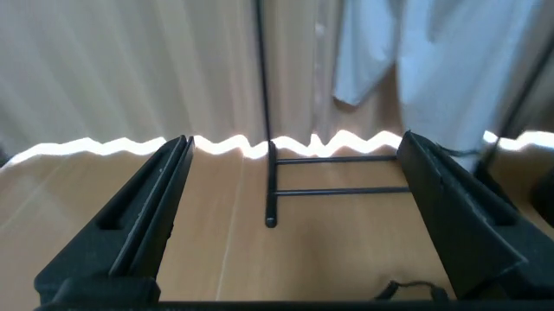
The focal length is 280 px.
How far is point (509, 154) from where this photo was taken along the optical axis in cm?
107.3

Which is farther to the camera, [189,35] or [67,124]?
[67,124]

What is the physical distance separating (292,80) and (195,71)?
34.2 centimetres

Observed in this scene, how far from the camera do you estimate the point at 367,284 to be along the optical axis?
0.767 metres

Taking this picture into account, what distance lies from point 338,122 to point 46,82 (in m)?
1.128

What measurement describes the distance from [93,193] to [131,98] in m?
0.407

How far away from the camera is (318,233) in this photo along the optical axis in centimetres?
89.7

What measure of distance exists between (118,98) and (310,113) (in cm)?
74.5

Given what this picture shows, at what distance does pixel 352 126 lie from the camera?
1.149 metres

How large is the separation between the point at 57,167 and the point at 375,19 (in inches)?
54.74

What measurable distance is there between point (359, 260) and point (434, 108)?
0.464 m

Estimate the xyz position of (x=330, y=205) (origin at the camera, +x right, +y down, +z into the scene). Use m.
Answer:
(0.190, 0.175, 0.972)

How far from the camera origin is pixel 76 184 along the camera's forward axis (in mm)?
1157

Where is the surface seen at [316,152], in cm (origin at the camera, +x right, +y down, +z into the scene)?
(17.1, -0.8, 116.8)

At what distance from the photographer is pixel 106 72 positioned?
1.019 metres

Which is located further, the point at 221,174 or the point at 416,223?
the point at 221,174

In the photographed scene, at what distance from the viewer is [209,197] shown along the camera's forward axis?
104.9 centimetres

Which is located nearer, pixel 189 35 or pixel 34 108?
pixel 189 35

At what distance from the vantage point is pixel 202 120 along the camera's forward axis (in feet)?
3.759

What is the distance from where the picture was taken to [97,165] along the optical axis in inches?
48.40

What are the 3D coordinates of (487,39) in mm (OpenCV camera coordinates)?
(395, -213, 521)
